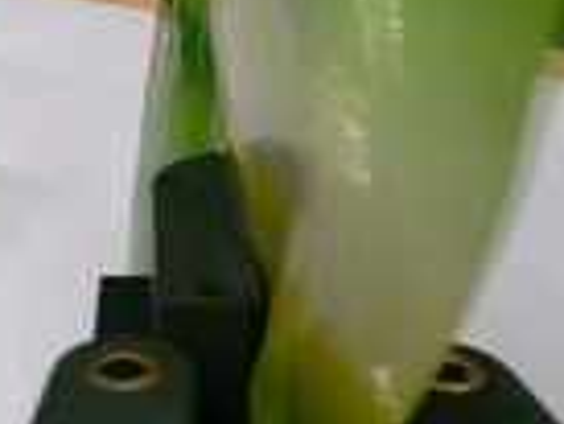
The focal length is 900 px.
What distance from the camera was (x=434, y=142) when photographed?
70mm

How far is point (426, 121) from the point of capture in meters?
0.07

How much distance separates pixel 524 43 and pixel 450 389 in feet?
0.09

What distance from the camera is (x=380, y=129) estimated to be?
7.0cm

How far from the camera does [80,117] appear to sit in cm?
38.8

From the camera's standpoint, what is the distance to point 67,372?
7.1 cm

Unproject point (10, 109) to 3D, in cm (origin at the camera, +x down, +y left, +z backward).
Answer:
(-4.6, 12.3, -39.1)

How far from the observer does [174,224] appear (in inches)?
3.70

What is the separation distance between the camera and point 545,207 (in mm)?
350

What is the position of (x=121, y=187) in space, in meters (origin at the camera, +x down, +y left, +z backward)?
(-0.010, 0.064, -0.349)

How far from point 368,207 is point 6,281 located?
25.6 centimetres

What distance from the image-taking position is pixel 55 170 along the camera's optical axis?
1.170 feet

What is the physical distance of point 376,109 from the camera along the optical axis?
0.231ft

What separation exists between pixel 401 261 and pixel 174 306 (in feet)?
0.07

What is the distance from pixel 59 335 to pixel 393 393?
231 millimetres

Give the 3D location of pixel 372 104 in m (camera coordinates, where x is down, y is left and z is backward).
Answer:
(-0.008, -0.007, -0.071)

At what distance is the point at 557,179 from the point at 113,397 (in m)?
0.32

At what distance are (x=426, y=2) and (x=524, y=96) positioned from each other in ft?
0.03
